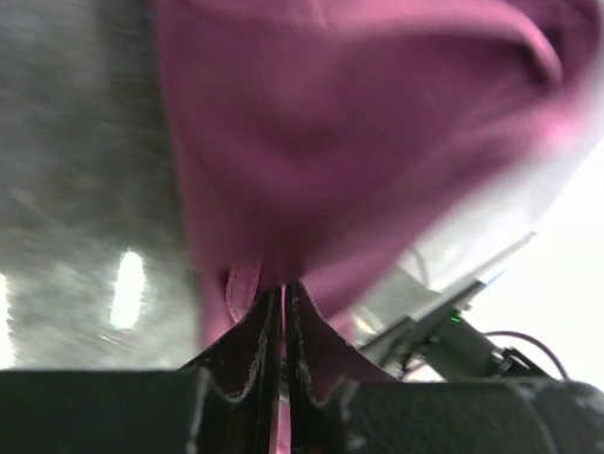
does pixel x=244, y=241 exceed 8 cm in distance from the camera
Answer yes or no.
Answer:
yes
Determine the distance from pixel x=6, y=122 to pixel x=84, y=166. (Unit: centimetres)
Answer:
1.7
How far away does pixel x=165, y=59 sit from the point where this was shot in centimetres?
Answer:
8.4
I wonder if pixel x=37, y=237 is further away from the camera than pixel x=225, y=267. Answer yes or no.
Answer:
no
If you measured straight from pixel x=225, y=267 to pixel x=244, y=241 with a ruler, what would you get in centimetres?
Answer:
1.1
Please give distance of pixel x=37, y=237 from pixel x=75, y=132. (Unit: centimetres)
Answer:
2.3
What's the range from the camera to pixel x=75, y=132 in centimetres?
Answer:
8.0
